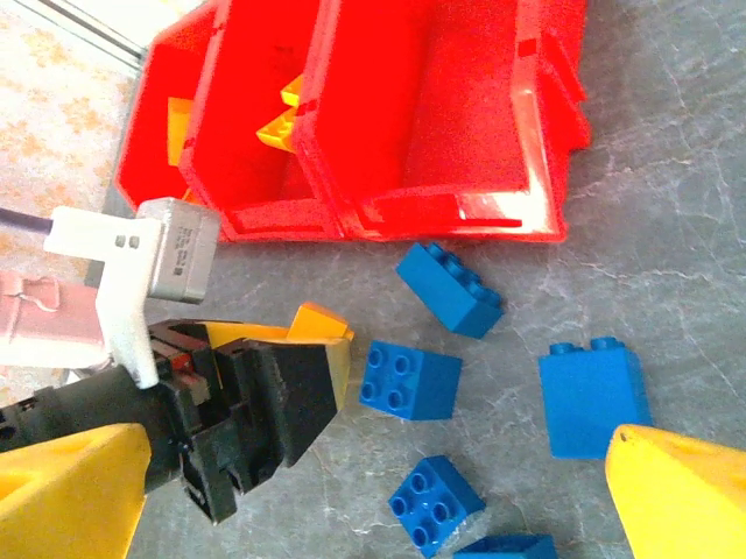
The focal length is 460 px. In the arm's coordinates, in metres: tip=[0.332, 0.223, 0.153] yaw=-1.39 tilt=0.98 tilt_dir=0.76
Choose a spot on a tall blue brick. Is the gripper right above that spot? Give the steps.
Tall blue brick: pixel (410, 383)
Going straight down, the gripper lands at: (556, 435)
Offset right in the image ≈ -0.061 m
Offset up in the image ≈ 0.022 m
Image right, in the arm's axes = (cos(yaw), sin(yaw)) = (cos(-1.39), sin(-1.39)) = (0.180, -0.984)
Image up, in the arm's axes = (-sin(yaw), cos(yaw)) = (0.984, 0.180)
Move = offset right · image right + offset up · image up = -0.061 · (0.180, -0.984) + 0.022 · (0.984, 0.180) = (0.011, 0.064) m
Goal = tip + move = (0.332, 0.223) + (0.011, 0.064) = (0.343, 0.287) m
Length of the move = √(0.011² + 0.064²) = 0.065 m
Lined up (within 0.02 m)? 0.065 ≥ 0.02, so no
